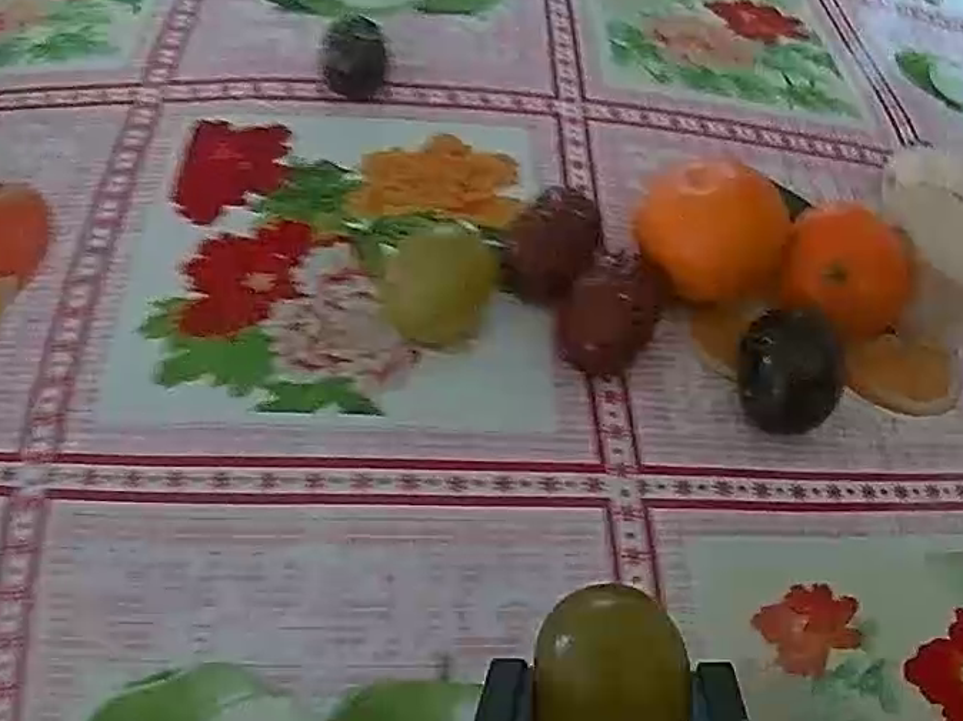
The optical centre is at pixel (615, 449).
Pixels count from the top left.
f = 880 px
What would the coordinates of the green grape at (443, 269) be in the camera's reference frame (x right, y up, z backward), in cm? [-3.5, 3.9, -17.7]
